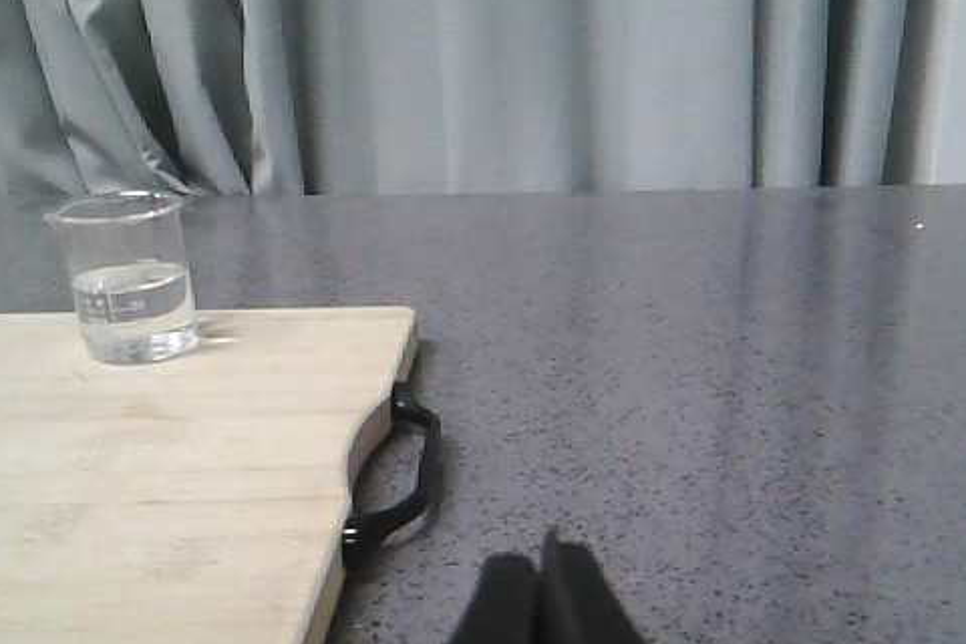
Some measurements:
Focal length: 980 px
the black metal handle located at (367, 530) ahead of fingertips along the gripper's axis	15.6 centimetres
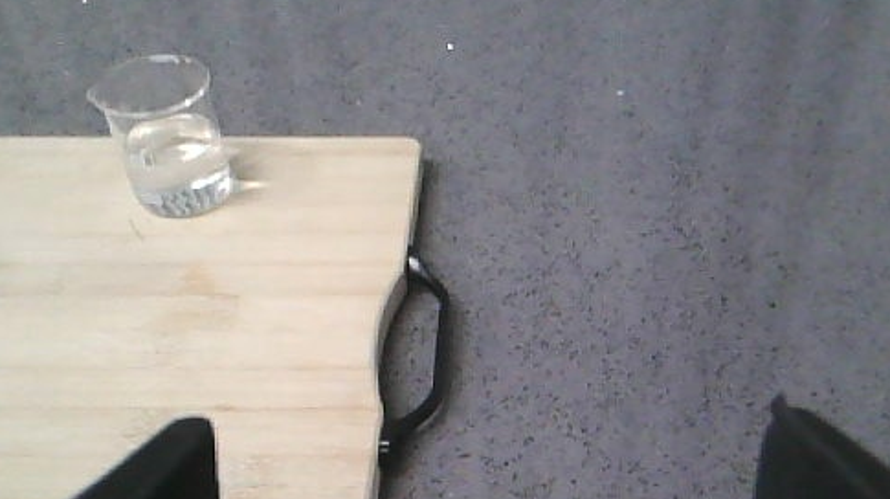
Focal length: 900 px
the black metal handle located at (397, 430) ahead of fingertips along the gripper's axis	18.8 centimetres
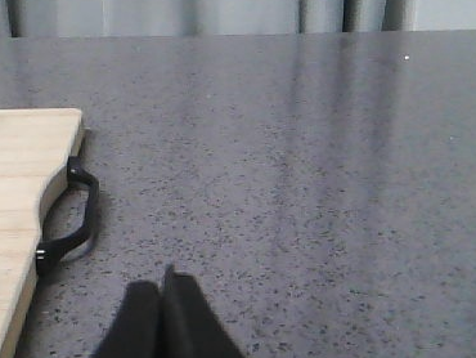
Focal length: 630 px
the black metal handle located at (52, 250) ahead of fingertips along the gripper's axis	15.7 centimetres
